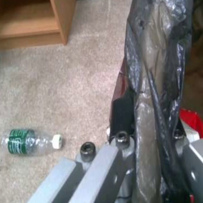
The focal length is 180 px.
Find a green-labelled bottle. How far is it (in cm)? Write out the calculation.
Location: (27, 141)
Edge pixels: (2, 139), (62, 145)
Size in the image = √((62 − 2)² + (145 − 139)²) = 60 px
Actual size ≈ 20.4 cm
Distance = focal length × actual size / size in the image = 180 × 20.4 / 60 = 61.2 cm
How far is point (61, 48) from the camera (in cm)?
87.4
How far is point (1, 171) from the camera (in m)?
0.565
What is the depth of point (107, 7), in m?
1.041
